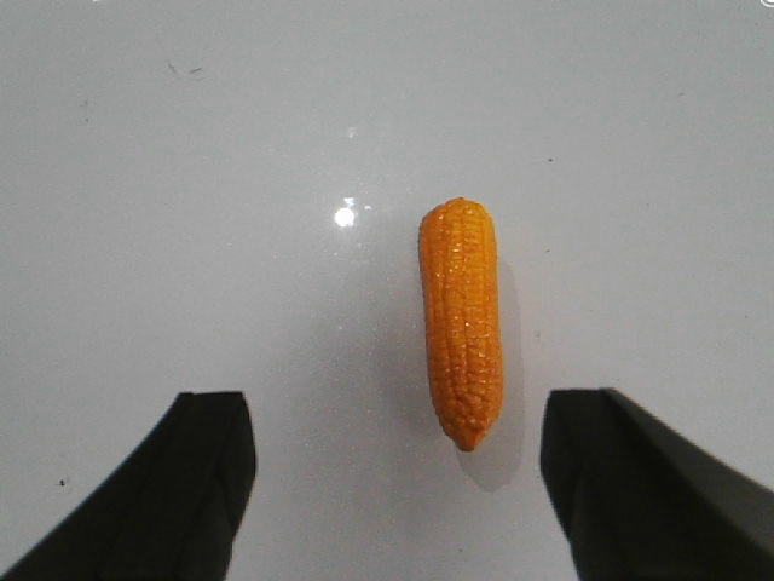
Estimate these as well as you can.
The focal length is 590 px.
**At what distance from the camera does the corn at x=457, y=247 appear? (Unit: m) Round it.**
~0.32m

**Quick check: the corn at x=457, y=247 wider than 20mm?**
yep

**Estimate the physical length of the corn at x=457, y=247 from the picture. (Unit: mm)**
~134mm

